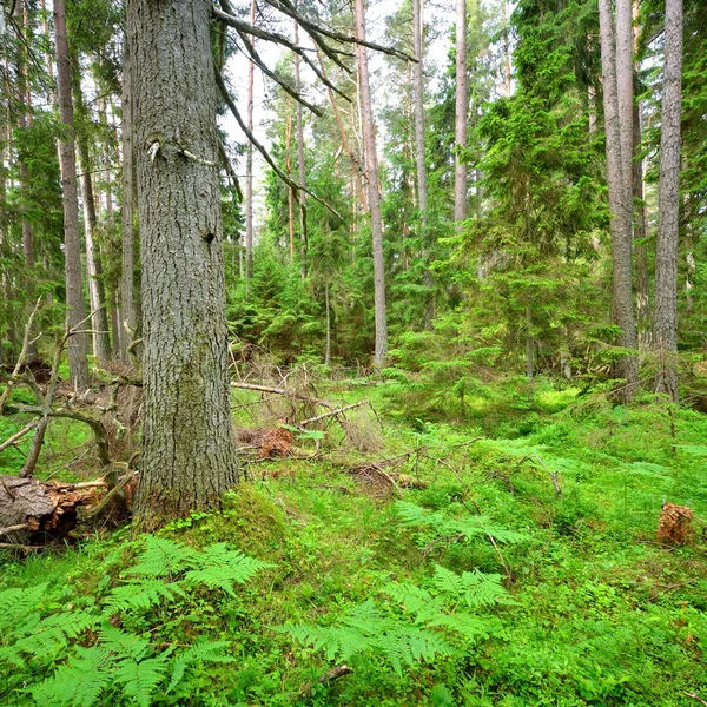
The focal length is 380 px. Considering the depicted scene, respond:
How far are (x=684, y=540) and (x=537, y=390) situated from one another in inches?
212

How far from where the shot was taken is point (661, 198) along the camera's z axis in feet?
25.2

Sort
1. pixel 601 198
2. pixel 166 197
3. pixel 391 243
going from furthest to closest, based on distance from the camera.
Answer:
1. pixel 391 243
2. pixel 601 198
3. pixel 166 197

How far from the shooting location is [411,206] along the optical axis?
15961mm

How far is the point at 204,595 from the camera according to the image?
86.1 inches

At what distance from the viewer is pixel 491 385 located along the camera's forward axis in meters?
6.70

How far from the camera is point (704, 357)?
768 centimetres

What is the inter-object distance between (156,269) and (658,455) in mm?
6039

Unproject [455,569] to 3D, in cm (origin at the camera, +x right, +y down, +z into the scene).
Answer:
(74, 158, 279)

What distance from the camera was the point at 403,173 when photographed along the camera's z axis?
1595 centimetres

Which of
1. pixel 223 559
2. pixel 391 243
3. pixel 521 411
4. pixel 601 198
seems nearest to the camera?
pixel 223 559

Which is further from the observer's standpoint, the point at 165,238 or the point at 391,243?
the point at 391,243

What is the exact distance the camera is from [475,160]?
802 centimetres

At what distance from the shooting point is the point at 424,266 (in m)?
12.1

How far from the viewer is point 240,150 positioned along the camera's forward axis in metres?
13.6

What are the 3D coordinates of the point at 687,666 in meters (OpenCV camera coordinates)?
(1.74, 1.63, 1.99)

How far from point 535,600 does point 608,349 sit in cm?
598

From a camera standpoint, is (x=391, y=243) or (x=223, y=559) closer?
(x=223, y=559)

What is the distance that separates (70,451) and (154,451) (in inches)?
117

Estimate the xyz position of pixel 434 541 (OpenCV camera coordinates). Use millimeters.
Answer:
(591, 1375, 2799)

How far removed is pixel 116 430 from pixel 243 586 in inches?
107

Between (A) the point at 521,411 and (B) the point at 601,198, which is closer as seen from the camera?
(A) the point at 521,411

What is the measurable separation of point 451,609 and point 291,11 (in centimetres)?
423
